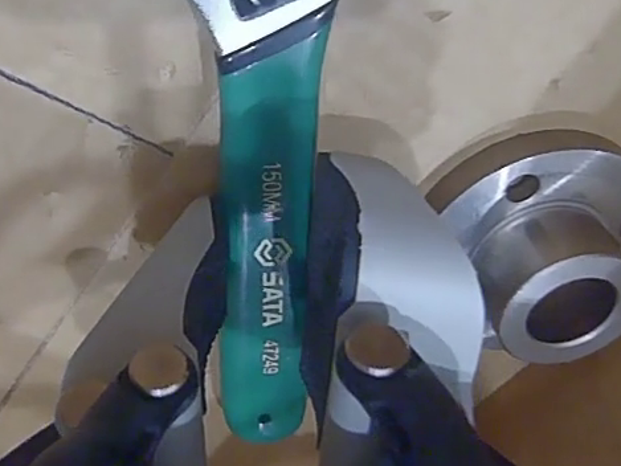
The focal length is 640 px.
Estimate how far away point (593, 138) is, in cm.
12.3
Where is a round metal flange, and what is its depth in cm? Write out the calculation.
Pixel: (555, 220)
Endpoints: (518, 133), (607, 344)
Apparent size = √((607 - 518)² + (344 - 133)²) = 229 px
Real size ≈ 4.7 cm
Distance from the camera = focal length × real size / apparent size = 640 × 4.7 / 229 = 13.1 cm
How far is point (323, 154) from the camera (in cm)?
12.2
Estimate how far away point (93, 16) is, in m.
0.106
